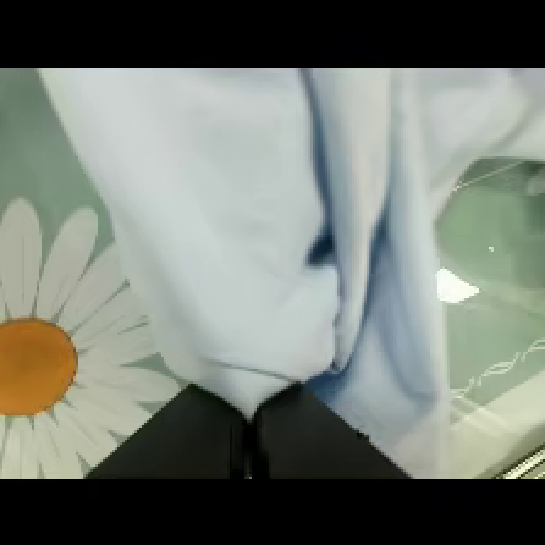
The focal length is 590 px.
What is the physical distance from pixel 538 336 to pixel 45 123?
29.3 centimetres

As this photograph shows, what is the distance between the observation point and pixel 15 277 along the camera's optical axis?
203 millimetres

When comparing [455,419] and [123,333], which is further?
[455,419]

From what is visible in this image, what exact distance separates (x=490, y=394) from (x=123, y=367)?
22.0cm

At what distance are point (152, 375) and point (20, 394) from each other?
0.167 feet

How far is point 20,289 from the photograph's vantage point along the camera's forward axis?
0.671 ft

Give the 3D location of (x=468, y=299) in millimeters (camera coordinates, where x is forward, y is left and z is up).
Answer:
(312, -103, -14)

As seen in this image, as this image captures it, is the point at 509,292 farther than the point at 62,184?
Yes

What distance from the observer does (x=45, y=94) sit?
0.19 m

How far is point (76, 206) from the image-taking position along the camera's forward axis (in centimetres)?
20.6

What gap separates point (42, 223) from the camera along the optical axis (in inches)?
7.97

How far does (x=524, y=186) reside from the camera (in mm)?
315

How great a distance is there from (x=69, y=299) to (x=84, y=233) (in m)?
0.03

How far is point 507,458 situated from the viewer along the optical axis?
1.195 ft

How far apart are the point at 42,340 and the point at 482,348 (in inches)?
9.14

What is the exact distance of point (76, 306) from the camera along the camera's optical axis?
21.6 cm

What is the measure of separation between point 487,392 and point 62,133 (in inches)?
10.63

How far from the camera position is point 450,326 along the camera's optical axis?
12.19 inches

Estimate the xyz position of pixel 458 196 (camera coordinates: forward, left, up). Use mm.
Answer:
(295, -92, 38)

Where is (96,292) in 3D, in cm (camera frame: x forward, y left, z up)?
(21.8, 6.6, -0.7)

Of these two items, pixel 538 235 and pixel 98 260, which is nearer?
pixel 98 260
